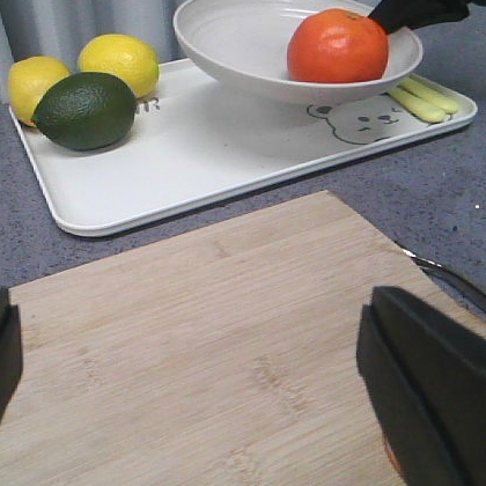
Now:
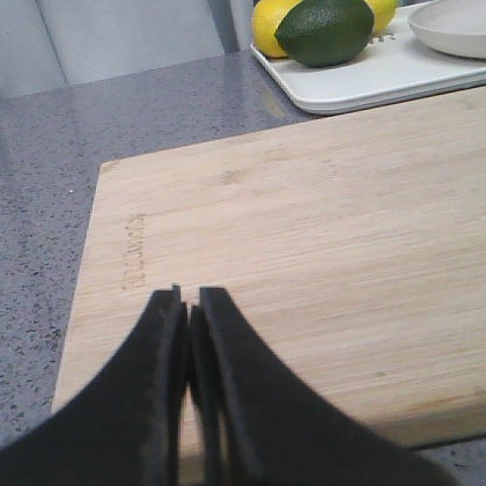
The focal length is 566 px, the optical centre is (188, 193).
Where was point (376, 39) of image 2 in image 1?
[142, 107]
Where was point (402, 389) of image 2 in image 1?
out of view
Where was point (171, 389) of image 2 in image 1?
on the gripper
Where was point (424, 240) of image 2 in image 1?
out of view
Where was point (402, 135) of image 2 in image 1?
[159, 303]
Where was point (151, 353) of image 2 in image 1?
on the gripper
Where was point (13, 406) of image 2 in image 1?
out of view
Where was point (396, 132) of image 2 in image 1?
[154, 297]
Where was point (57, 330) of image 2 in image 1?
out of view
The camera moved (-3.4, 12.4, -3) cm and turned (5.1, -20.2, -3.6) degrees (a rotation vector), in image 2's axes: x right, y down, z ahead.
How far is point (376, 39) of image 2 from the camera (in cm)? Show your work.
Match in image 1: (142, 107)
Lens distortion: small
With the camera's turn undone = (142, 107) rotated by (-5.1, 20.2, 3.6) degrees = (349, 160)
Parallax in y = 160 − 39 = 121 px
Pixels from centre = 160 − 193 = -33 px
Depth = (focal length × move down − pixels from centre × move ahead) / parallax = (566 × 12.4 − (-33) × (-3)) / 121 = (7018.4 − 99) / 121 = 6919.4 / 121 = 57.2 cm
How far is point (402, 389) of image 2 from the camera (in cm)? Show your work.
Match in image 1: out of view, so can't triangulate
Estimated depth ≈ 16.6 cm
